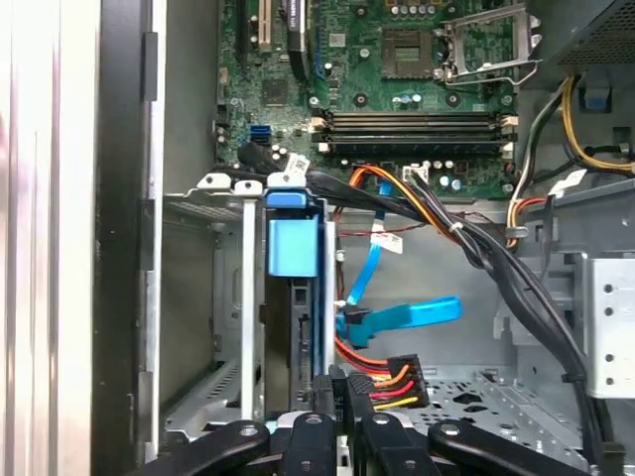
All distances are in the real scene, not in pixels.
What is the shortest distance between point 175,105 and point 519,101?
0.893 feet

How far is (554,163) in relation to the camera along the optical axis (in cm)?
32.3

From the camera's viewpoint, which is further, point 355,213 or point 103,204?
point 355,213

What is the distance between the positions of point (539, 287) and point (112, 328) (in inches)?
8.94

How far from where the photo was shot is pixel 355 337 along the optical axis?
0.230 meters

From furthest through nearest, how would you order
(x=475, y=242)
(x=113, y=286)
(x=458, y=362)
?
1. (x=458, y=362)
2. (x=475, y=242)
3. (x=113, y=286)

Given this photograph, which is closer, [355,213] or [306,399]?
[306,399]

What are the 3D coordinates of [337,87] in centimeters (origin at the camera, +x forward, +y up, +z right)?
(32.4, 12.8, 1.9)

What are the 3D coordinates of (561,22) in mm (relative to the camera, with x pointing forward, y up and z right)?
(265, 150, 167)

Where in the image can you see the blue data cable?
(403, 317)

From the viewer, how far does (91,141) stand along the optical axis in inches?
13.95

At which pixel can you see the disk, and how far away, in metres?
(293, 338), 0.185 metres

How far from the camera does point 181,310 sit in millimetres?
259

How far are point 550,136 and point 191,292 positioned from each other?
310mm

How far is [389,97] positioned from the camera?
1.056 feet

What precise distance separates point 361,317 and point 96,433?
14.1 centimetres

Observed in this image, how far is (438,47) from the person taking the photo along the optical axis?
32.1 cm

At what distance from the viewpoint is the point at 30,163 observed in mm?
356

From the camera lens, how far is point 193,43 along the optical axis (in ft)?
0.904

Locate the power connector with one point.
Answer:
[392, 382]
